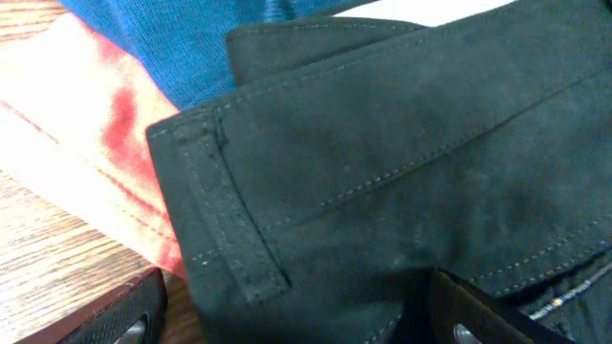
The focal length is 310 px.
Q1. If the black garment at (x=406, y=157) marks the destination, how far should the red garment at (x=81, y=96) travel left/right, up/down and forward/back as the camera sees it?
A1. right 116 millimeters, down 22 millimeters, back 4 millimeters

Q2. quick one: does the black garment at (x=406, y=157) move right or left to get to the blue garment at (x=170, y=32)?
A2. left

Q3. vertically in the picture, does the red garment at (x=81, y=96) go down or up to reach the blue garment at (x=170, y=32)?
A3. up

